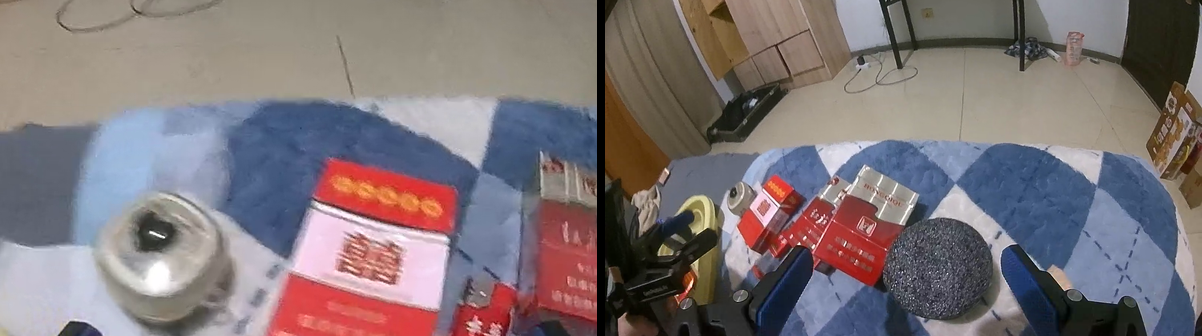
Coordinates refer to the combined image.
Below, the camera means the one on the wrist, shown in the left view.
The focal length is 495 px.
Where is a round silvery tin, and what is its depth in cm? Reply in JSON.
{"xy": [163, 255], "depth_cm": 16.1}
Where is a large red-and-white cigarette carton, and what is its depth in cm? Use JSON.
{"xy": [356, 278], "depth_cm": 16.7}
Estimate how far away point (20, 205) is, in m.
0.208
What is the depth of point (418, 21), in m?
1.326
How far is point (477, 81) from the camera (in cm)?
114.7
